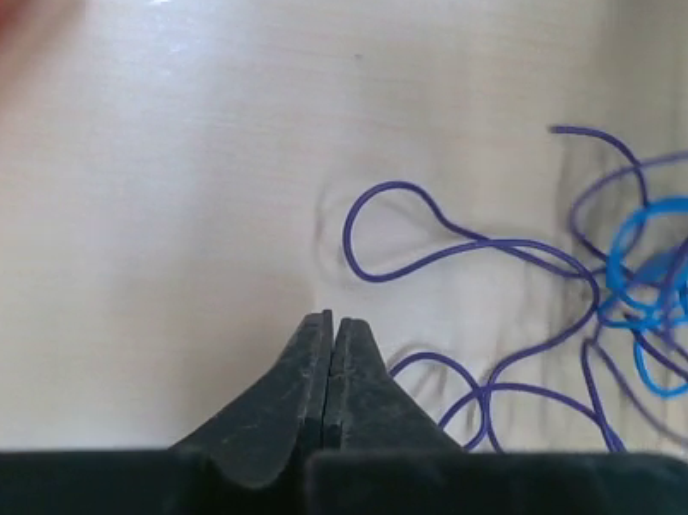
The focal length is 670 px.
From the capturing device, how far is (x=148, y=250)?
0.556ft

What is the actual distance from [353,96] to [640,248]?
0.095 m

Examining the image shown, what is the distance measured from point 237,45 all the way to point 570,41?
9.3cm

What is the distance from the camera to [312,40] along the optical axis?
0.571 feet

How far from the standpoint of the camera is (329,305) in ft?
0.586

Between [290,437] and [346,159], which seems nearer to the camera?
[290,437]

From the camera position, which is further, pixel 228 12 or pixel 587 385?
pixel 587 385

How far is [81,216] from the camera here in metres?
0.166

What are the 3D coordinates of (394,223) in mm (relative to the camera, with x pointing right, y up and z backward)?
(14, 9, -180)

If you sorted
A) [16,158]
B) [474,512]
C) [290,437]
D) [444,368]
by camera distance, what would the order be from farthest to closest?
[444,368] → [16,158] → [290,437] → [474,512]

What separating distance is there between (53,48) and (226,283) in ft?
0.232

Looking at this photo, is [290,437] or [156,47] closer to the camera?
[290,437]

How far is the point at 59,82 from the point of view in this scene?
16.4cm

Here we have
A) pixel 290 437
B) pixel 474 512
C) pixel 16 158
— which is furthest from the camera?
pixel 16 158

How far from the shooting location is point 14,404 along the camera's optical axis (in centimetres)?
16.6

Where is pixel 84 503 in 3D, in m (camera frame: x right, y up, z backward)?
(-0.013, -0.012, -0.034)

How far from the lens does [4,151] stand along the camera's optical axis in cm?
16.2

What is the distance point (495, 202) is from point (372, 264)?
3.9 centimetres

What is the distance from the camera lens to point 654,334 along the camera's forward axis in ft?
0.643

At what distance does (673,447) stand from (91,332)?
170 mm

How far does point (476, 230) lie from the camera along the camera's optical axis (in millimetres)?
185

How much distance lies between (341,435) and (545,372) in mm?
123

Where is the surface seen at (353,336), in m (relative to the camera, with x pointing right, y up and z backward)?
(0.002, -0.015, -0.129)
